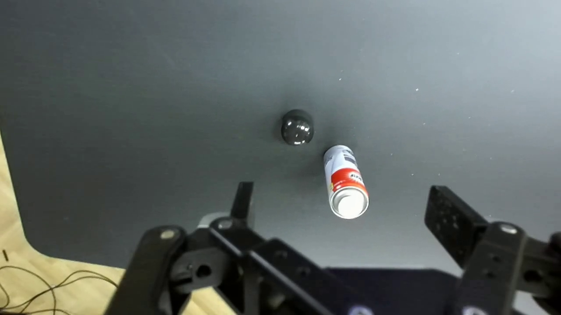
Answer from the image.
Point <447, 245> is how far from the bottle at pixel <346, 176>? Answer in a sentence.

That's roughly 30.9 cm.

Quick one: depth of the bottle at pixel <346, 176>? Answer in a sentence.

I'd say 44.6 cm.

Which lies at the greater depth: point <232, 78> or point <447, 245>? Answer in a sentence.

Point <232, 78> is further away.

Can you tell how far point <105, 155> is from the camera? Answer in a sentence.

I'd estimate 58.3 cm.

